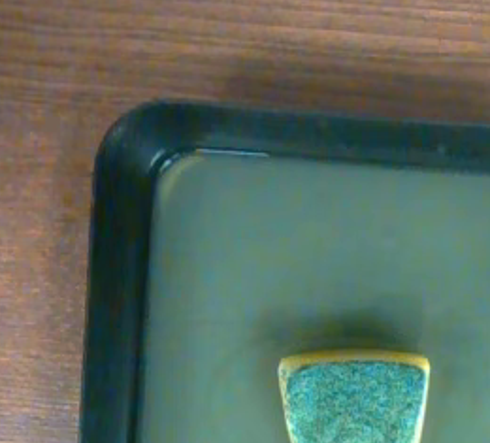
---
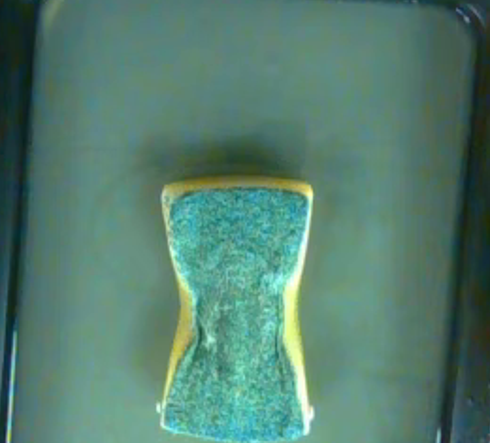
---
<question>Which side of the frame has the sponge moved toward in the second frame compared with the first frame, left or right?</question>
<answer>left</answer>
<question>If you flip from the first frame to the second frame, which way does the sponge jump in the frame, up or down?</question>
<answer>up</answer>
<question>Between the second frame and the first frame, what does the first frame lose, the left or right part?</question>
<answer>right</answer>
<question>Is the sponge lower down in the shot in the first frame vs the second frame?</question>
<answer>yes</answer>
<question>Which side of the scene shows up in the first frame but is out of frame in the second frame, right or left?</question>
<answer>left</answer>
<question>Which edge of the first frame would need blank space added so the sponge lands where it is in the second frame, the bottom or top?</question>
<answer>bottom</answer>
